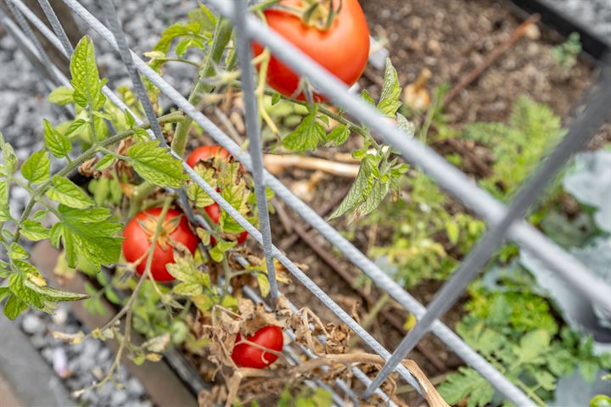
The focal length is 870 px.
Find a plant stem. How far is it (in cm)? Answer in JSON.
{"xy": [85, 158], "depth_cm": 66.5}
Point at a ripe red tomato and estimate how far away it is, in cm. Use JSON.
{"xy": [164, 246], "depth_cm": 75.9}
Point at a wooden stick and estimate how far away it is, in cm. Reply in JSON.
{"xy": [491, 58], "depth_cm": 124.4}
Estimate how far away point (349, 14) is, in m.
0.583
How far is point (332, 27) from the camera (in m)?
0.576
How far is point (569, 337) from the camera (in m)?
0.928
